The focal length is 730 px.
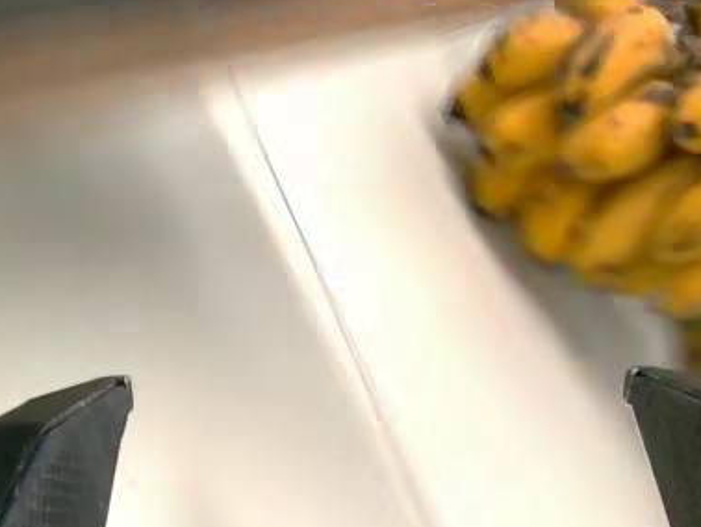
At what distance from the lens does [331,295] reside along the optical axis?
0.318m

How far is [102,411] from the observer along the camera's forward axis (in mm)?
88

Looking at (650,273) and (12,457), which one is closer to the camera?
(12,457)

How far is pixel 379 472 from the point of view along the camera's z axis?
28.4cm

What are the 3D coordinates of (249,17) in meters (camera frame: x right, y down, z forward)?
(-0.021, -0.049, 0.150)

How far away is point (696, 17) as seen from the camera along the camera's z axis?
0.449m

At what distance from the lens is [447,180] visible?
1.476 ft

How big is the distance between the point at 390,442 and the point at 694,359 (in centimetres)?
23.4

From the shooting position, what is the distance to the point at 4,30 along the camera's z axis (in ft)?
0.433

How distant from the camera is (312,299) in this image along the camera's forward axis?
1.004 feet

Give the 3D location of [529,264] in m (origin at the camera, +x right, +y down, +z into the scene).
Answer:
(0.107, 0.002, 0.442)

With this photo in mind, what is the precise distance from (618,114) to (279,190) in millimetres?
169

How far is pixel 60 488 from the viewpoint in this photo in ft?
0.238

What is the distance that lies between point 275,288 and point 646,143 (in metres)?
0.200

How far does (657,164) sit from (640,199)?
1.9 centimetres

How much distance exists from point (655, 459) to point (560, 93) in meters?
0.296

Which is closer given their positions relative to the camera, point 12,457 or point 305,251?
point 12,457

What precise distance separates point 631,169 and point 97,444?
335 millimetres

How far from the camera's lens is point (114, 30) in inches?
5.54

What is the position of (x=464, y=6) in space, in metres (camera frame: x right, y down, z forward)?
(0.024, -0.055, 0.163)
